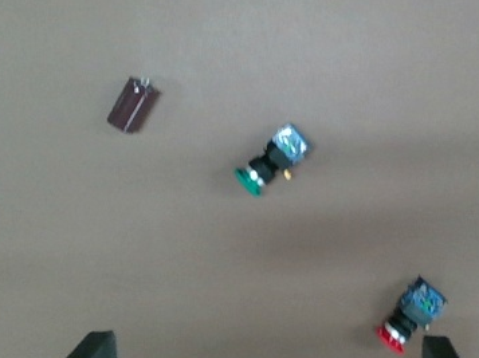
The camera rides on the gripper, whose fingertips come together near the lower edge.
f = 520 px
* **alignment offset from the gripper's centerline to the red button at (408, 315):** right by 12.0 centimetres; down by 15.0 centimetres
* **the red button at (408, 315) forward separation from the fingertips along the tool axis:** 36.5 centimetres
